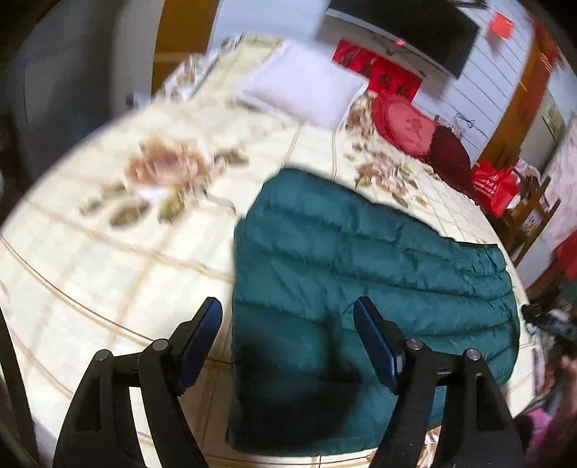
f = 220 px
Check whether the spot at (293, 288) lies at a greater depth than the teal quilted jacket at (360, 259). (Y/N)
N
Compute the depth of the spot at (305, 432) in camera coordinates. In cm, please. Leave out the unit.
9.4
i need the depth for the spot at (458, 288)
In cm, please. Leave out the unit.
18.0
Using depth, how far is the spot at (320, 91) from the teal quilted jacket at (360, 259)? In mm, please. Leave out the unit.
720
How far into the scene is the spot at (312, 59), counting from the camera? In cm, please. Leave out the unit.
62.9
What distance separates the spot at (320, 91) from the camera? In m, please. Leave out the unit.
0.645
